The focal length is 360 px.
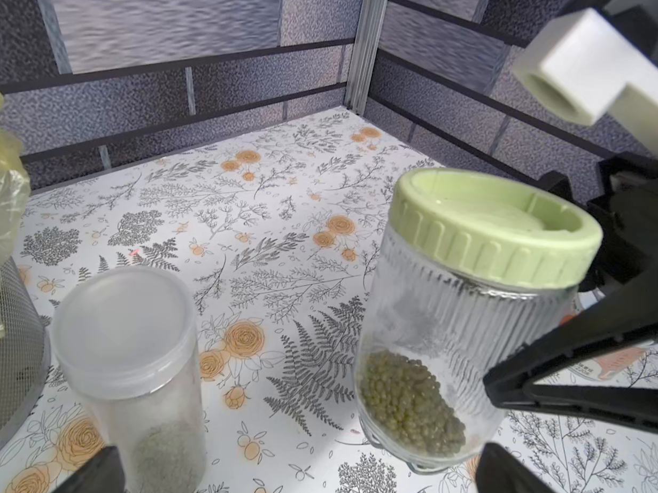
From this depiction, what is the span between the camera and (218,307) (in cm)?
36.8

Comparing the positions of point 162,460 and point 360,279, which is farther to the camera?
point 360,279

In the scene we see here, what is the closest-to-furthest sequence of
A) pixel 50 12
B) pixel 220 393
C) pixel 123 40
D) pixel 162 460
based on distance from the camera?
1. pixel 162 460
2. pixel 220 393
3. pixel 50 12
4. pixel 123 40

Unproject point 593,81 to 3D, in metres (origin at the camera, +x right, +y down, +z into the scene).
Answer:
(0.085, -0.050, 0.127)

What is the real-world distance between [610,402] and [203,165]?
21.08 inches

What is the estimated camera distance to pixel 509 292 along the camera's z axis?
134 mm

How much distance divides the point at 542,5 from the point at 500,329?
2.037 ft

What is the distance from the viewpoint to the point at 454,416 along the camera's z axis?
17.0 cm

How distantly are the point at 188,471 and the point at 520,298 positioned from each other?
0.210 metres

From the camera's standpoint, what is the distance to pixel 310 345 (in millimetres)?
359

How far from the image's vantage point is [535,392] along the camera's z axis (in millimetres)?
147

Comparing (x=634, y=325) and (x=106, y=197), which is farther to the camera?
(x=106, y=197)

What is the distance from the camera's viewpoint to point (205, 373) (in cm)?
31.7

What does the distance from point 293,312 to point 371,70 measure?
2.061ft

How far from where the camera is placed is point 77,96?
458 mm

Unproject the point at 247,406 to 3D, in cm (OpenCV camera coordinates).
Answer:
(-7.2, 13.0, 30.3)

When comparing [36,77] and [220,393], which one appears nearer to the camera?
[220,393]

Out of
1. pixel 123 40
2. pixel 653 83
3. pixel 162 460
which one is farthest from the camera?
pixel 123 40

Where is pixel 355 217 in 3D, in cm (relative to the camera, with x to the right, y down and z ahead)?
(3.5, -3.8, 52.5)

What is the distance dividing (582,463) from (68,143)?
26.73 inches

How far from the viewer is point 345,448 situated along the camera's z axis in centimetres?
29.6

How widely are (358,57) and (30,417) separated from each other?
0.804m

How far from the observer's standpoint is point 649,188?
16.1 cm
